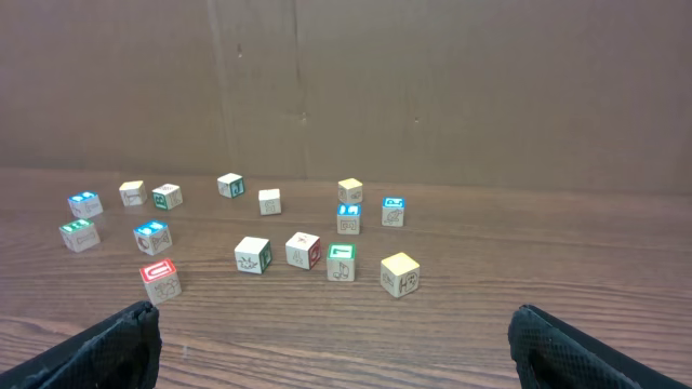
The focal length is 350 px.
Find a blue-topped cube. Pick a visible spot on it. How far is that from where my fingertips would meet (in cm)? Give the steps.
Where the fingertips would meet: at (341, 321), depth ≈ 9.5 cm
Blue-topped cube: at (393, 203), depth ≈ 48.8 cm
Forward = object depth - fingertip depth = 48.8 - 9.5 = 39.3 cm
Right of the fingertips ≈ 7.0 cm
Down from the fingertips ≈ -2.0 cm
Total distance = √(forward² + right² + down²) = √(39.3² + 7.0² + (-2.0)²) = 40.0 cm
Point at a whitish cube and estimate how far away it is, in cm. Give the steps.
Location: (78, 231)
Edge pixels: (74, 221), (85, 249)
Size in the image = √((85 - 74)² + (249 - 221)²) = 30 px
Actual size ≈ 3.9 cm
Distance = focal length · actual size / size in the image = 350 · 3.9 / 30 = 45.5 cm
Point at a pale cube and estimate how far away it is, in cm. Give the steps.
Location: (159, 273)
Edge pixels: (154, 264), (168, 298)
Size in the image = √((168 - 154)² + (298 - 264)²) = 37 px
Actual size ≈ 3.9 cm
Distance = focal length · actual size / size in the image = 350 · 3.9 / 37 = 36.9 cm
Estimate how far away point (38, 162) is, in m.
0.792
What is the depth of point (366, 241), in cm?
46.2
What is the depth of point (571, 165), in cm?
57.0
